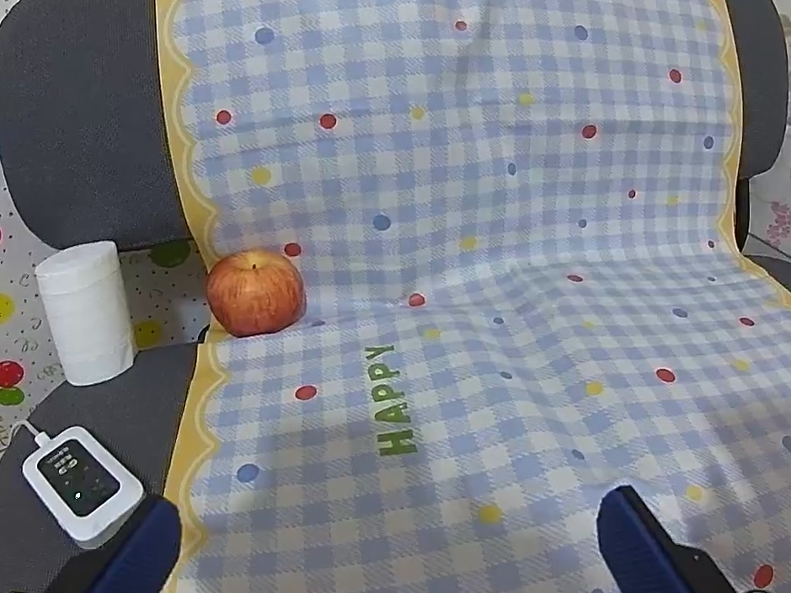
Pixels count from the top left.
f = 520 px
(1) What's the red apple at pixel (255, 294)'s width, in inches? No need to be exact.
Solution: 3
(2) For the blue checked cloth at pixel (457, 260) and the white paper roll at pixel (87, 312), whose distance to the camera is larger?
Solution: blue checked cloth
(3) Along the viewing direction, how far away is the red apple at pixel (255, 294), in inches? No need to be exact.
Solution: 16
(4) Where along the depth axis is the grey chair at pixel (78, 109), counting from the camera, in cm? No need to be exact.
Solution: 34
